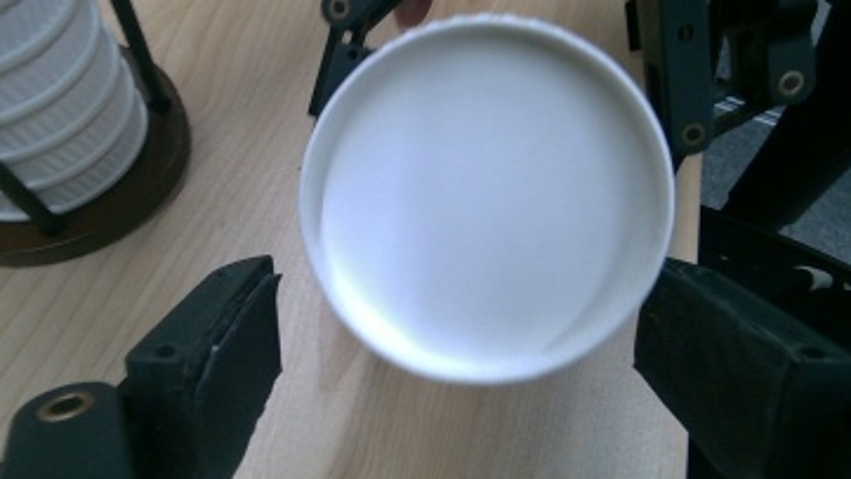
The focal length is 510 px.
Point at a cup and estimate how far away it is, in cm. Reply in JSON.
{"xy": [489, 182], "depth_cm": 8.2}
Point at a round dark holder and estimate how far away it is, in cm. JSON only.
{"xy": [8, 244], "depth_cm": 17.3}
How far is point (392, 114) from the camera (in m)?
0.08
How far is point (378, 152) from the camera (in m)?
0.08
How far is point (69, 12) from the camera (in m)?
0.14
